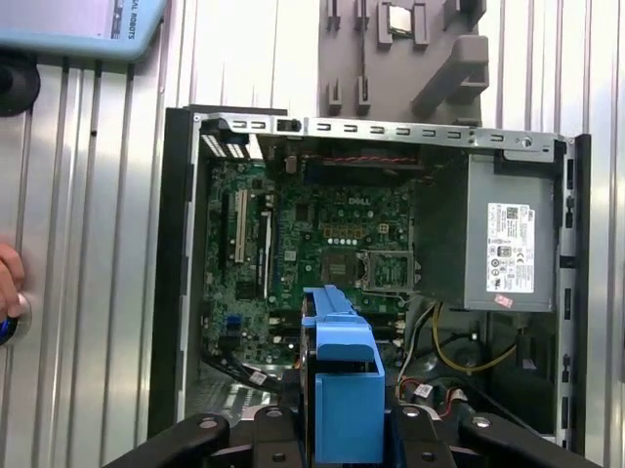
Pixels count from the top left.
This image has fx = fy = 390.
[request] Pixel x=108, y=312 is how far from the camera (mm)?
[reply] 473 millimeters
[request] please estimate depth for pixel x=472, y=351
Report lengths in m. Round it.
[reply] 0.48 meters
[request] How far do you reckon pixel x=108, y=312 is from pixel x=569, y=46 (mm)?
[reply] 695 millimeters
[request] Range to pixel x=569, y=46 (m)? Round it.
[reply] 0.52 meters
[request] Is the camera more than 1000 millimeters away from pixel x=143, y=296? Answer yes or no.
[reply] No
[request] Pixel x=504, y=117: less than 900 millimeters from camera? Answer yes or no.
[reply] Yes
